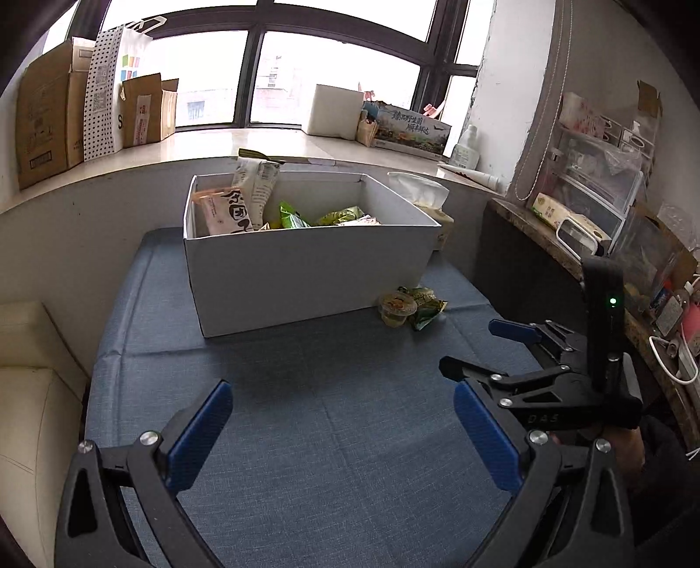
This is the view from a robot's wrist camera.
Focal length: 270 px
Camera distance of the green snack packet at pixel (426,306) in inches?
=> I'd estimate 13.3 inches.
Depth reading at the tissue pack at pixel (426,196) in inches?
=> About 18.4 inches from the camera.
what's the real distance the green snack packet at pixel (426,306) to the surface at (520,261)
Report lengths in inches.
=> Approximately 34.2 inches.
Check if the surface at (163,305) is closer to camera than the surface at (551,181).
=> Yes
Which is the closer of the two, the surface at (520,261) or the white box at pixel (306,279)?
=> The white box at pixel (306,279) is the nearer one.
what is distance of the surface at (262,482) to the camera
Report lengths in inches.
=> Looks like 6.7 inches.
Which is closer to the camera if you compare the surface at (237,123) and the surface at (165,267)?
=> Going with the surface at (165,267).
